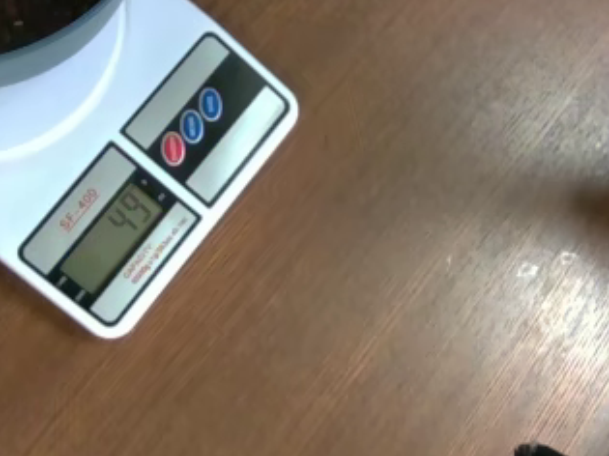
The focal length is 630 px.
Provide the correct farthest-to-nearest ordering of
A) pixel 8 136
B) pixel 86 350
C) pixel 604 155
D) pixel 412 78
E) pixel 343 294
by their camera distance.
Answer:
pixel 604 155 > pixel 412 78 > pixel 343 294 > pixel 86 350 > pixel 8 136

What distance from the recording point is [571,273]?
364mm

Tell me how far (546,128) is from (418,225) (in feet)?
0.318

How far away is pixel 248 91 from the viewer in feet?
1.017

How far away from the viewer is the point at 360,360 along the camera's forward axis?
32.4 cm

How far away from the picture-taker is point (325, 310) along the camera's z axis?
32.3cm

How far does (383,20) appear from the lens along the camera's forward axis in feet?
1.169

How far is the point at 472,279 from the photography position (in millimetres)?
348

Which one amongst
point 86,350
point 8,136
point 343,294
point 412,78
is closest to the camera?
point 8,136

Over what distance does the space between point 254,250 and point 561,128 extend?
7.54 inches

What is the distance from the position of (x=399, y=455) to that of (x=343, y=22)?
23.0 centimetres

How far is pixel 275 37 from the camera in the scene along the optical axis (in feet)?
1.108

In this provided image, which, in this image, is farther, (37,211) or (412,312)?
(412,312)

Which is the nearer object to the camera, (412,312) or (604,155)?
(412,312)

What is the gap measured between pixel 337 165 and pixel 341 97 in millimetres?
37

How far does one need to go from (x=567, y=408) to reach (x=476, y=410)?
0.053 metres

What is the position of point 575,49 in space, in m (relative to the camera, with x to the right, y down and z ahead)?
(0.154, -0.103, 0.387)

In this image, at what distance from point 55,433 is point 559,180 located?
11.80 inches

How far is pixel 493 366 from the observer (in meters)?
0.344

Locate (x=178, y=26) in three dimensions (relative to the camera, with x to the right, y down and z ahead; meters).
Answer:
(-0.061, -0.097, 0.301)

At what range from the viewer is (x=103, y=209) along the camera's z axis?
0.922ft

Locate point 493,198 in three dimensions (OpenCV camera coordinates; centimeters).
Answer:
(10.2, -1.6, 35.8)

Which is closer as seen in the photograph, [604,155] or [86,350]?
[86,350]
